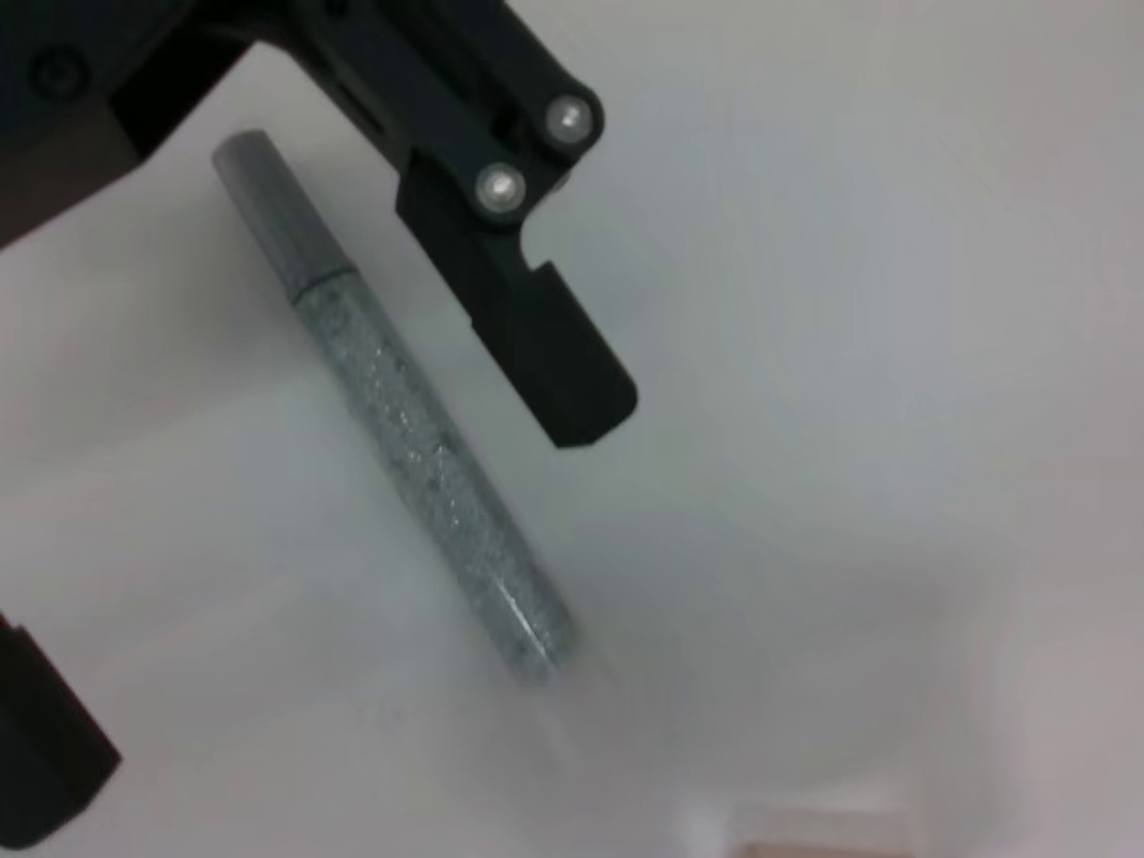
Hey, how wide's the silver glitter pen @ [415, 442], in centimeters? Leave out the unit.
1.4
